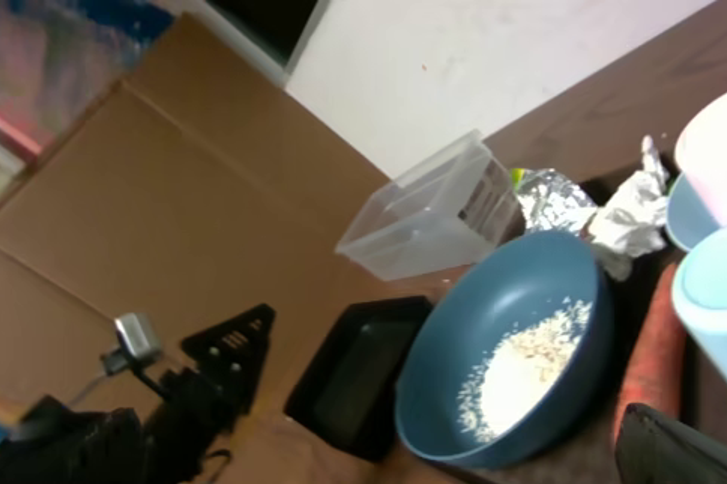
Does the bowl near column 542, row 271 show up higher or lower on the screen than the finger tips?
higher
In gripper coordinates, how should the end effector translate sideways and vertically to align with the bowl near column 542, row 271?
right 140 mm and down 97 mm
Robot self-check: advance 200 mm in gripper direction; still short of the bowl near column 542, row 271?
yes
